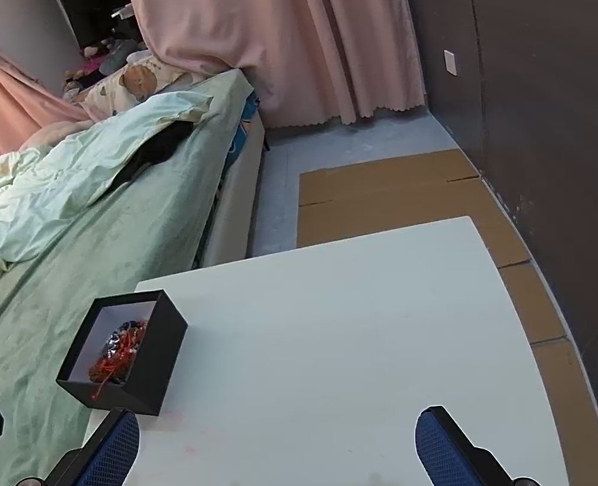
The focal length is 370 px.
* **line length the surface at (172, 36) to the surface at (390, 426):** 162.7 centimetres.
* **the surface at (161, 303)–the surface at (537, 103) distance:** 86.7 centimetres.
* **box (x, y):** (152, 371)
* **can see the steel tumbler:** No.
